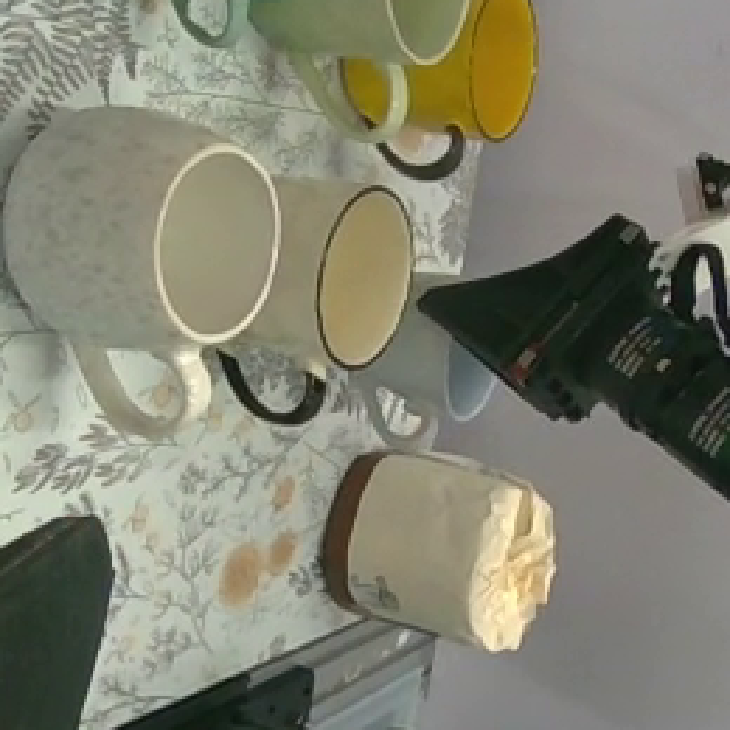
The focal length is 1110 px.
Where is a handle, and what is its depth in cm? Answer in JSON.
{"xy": [119, 408], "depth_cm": 46.3}
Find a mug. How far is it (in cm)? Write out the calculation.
Location: (138, 217)
Edge pixels: (7, 191), (244, 325)
Span in the image = √((244 − 7)² + (325 − 191)²) = 272 px
True span ≈ 10.2 cm
Distance from the camera = focal length × true span ÷ span in the image = 1110 × 10.2 ÷ 272 = 41.6 cm
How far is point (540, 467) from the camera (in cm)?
85.2
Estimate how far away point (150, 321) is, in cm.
40.9
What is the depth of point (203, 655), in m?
0.63
